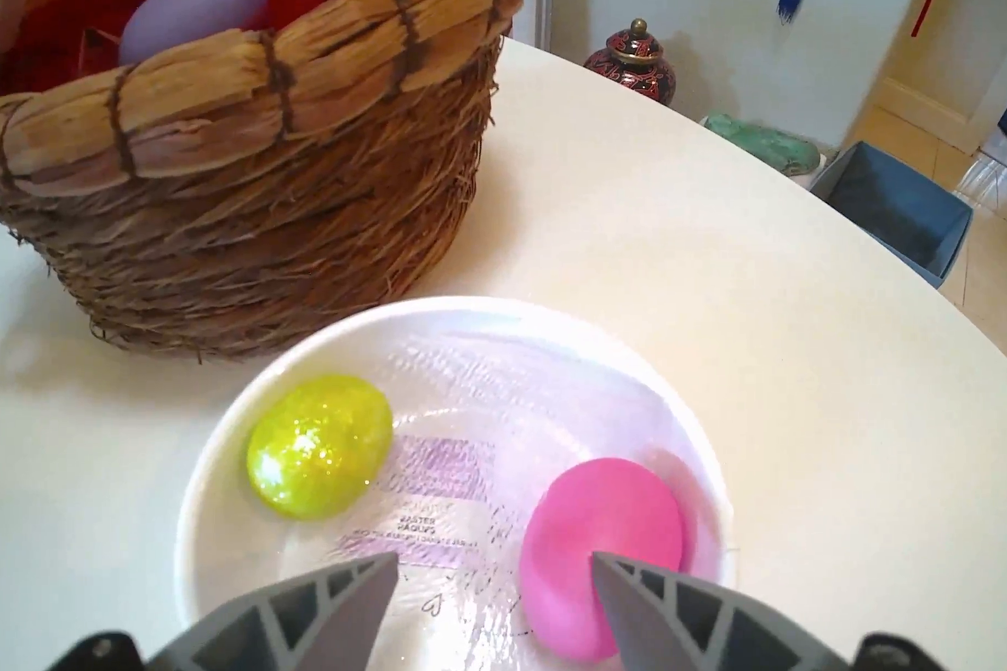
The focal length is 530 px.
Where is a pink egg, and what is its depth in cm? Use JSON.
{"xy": [609, 522], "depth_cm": 13.0}
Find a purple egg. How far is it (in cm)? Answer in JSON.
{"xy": [192, 13], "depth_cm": 13.9}
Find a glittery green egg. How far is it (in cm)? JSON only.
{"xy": [320, 458], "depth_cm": 13.7}
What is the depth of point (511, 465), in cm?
17.7
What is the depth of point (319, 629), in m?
0.084
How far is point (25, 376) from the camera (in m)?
0.212
